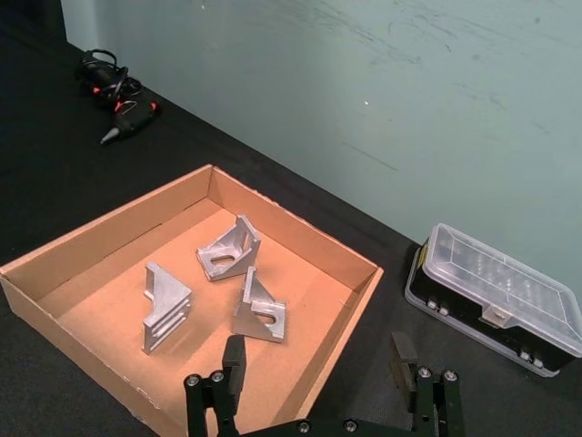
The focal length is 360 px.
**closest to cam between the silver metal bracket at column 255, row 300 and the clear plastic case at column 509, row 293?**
That would be the silver metal bracket.

